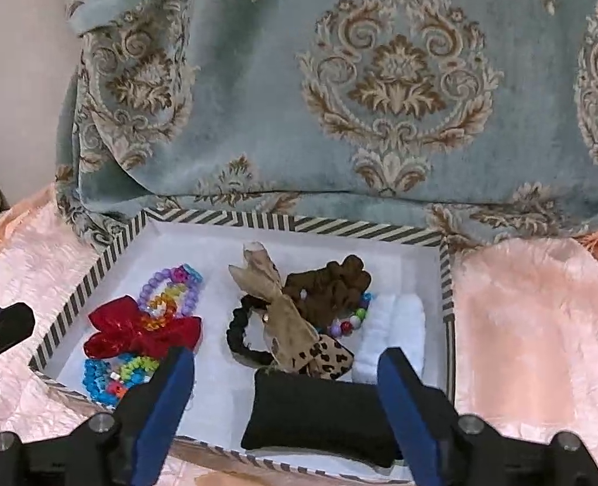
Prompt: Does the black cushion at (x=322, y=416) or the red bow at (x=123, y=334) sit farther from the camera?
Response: the red bow

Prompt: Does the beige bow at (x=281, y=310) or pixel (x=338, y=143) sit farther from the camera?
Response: pixel (x=338, y=143)

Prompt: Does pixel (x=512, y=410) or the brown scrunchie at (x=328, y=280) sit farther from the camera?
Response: the brown scrunchie at (x=328, y=280)

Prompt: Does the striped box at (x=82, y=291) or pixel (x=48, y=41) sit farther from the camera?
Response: pixel (x=48, y=41)

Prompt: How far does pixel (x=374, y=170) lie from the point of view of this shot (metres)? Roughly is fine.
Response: around 0.36 m

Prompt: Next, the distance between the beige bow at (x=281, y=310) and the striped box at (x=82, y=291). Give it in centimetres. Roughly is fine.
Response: around 20 cm

